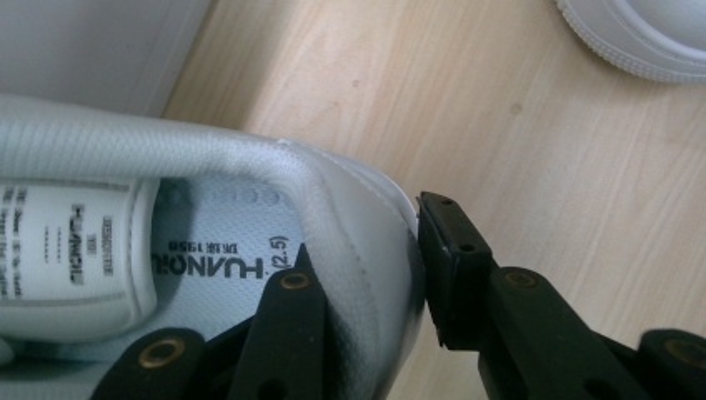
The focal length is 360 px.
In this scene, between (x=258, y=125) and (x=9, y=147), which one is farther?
(x=258, y=125)

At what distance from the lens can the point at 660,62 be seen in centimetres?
16.1

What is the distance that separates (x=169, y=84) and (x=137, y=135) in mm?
116

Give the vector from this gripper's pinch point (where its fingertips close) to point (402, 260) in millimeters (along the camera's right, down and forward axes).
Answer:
(2, 7, -26)

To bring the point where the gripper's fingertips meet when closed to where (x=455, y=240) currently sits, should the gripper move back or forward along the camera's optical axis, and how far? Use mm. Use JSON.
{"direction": "back", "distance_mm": 34}

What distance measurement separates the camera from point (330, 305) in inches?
2.83

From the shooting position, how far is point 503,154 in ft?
0.624

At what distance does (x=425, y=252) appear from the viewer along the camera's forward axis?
0.092 meters

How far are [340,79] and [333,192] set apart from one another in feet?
0.402

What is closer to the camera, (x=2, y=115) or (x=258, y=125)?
(x=2, y=115)

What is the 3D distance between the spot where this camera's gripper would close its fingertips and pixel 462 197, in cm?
9.0

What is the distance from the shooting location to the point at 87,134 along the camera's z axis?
0.282 feet

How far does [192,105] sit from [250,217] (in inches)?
4.08

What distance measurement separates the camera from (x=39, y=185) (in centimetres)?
9.2

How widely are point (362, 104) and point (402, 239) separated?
115 millimetres

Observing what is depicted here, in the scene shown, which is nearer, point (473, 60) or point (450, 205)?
point (450, 205)

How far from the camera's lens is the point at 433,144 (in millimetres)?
190

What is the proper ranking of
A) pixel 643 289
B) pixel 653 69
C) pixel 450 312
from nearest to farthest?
pixel 450 312 < pixel 653 69 < pixel 643 289

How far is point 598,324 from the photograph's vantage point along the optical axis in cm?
19.1

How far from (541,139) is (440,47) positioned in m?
0.072

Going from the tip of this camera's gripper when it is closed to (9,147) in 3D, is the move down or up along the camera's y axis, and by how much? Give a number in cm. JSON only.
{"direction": "up", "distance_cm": 1.9}

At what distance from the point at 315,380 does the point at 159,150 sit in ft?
0.226

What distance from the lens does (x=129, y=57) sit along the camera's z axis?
0.185 meters

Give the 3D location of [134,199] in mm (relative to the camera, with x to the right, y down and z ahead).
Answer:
(-60, 0, 98)

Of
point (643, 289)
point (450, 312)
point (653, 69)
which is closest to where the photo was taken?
point (450, 312)

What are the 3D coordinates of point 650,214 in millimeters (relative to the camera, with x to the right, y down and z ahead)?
(158, 7, 191)

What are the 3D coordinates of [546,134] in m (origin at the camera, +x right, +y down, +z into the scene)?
(0.102, -0.035, 0.190)
